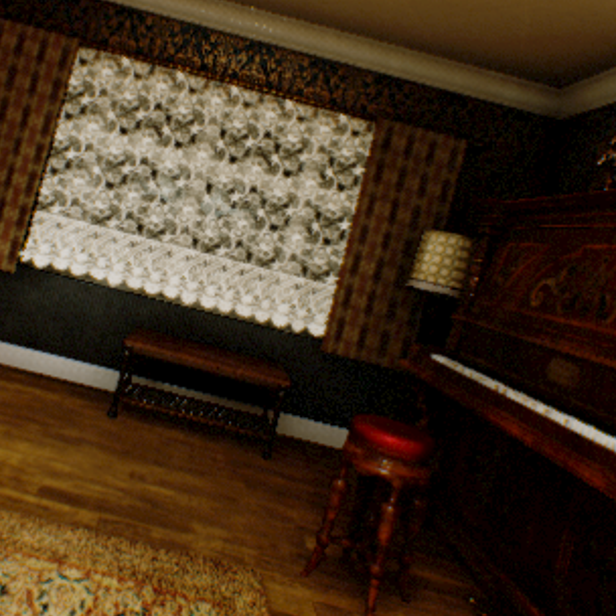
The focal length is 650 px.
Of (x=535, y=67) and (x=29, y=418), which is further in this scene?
(x=535, y=67)

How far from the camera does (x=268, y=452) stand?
4.60 m

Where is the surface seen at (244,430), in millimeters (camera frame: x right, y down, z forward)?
(-479, 815, 4623)

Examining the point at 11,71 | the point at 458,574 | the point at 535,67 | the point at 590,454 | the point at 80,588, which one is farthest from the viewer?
the point at 535,67

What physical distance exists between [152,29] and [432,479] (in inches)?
151

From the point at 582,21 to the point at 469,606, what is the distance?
10.9 ft

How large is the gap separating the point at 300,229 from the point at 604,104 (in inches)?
93.3

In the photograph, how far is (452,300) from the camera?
5.51 meters

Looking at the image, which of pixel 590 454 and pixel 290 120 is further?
pixel 290 120

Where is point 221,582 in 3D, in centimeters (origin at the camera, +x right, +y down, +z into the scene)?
(-37, 107, 273)

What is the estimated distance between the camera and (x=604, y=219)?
10.8 ft

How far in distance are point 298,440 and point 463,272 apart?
1827 millimetres

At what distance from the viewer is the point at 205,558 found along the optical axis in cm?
294

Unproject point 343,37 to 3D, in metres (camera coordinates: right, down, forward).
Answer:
(0.26, -2.16, 4.99)

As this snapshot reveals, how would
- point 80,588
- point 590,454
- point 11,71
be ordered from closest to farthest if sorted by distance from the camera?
point 80,588 → point 590,454 → point 11,71

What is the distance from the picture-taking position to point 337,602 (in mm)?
2974

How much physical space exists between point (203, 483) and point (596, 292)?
2.26 metres

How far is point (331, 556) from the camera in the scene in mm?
3410

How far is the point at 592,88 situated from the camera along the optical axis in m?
4.98

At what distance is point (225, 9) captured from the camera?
189 inches

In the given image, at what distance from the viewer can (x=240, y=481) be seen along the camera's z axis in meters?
4.02

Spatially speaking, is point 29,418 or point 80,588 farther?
point 29,418

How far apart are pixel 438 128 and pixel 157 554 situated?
12.9ft
